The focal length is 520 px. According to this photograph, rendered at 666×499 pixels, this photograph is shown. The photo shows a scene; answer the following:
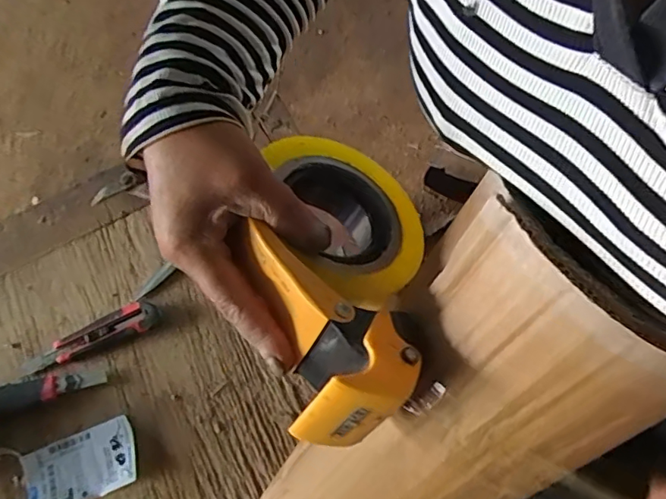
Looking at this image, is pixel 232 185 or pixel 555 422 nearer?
pixel 555 422

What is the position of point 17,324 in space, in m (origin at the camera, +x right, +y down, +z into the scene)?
(-0.392, 0.093, 0.651)

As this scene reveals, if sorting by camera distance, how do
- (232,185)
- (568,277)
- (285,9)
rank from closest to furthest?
(568,277) → (232,185) → (285,9)

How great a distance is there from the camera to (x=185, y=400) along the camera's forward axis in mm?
614

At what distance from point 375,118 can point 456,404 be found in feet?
4.316

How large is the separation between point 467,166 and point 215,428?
3.283 ft

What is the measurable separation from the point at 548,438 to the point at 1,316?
0.661m

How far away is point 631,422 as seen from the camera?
225 mm

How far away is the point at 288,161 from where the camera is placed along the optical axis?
31.7cm

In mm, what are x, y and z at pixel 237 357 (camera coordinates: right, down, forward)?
(-116, 131, 633)

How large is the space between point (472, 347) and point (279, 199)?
0.385 feet

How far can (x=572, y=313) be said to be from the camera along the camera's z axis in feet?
0.662

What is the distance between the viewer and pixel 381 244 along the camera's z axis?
0.323 m

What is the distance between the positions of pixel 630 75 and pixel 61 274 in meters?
0.686

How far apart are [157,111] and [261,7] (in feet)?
0.342

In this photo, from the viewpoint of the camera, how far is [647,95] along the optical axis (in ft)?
0.522

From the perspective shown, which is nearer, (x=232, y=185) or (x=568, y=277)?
(x=568, y=277)

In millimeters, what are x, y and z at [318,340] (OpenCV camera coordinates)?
(-7, 45, 259)

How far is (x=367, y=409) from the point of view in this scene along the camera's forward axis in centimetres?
23.7

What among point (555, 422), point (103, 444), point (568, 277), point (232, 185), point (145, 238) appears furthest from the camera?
point (145, 238)

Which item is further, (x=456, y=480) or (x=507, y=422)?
(x=456, y=480)

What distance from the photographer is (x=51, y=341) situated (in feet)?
2.093

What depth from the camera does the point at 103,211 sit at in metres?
0.701
